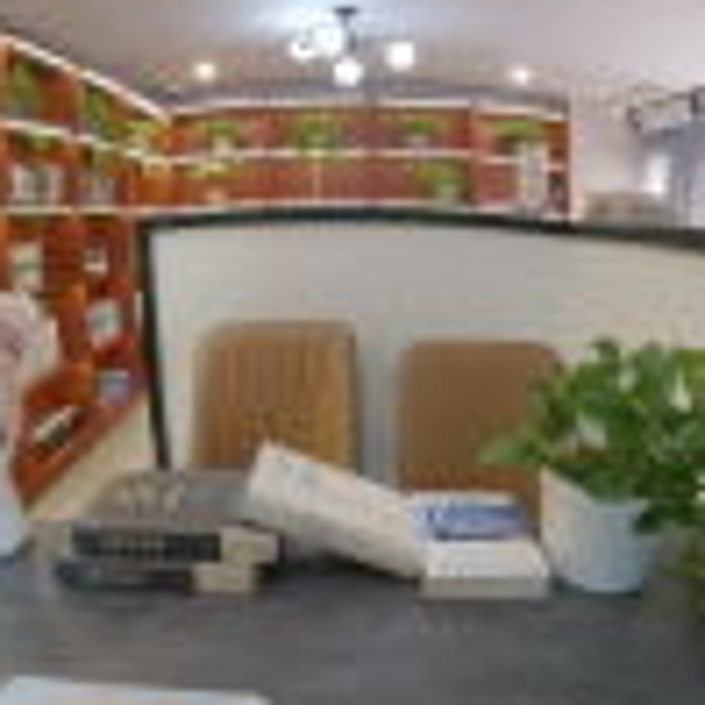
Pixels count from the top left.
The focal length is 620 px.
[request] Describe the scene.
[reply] A dark grey table holds books, boxes and a leafy plant in a white pot, with two tan chair backs behind it. Farther back are a pale panel with a dark frame and reddish-brown shelves lined with greenery. Round lights hang from the ceiling.
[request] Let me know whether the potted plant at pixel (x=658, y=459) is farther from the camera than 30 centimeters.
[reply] yes
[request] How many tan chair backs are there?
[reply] There are two tan chair backs.
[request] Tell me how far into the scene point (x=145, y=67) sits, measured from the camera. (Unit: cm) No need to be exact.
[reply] 377
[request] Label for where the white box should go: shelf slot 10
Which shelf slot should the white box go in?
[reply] The white box should go in shelf slot 10.
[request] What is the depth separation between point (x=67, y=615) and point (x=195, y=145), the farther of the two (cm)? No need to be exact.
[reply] 420
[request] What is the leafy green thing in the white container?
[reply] It is a potted plant.
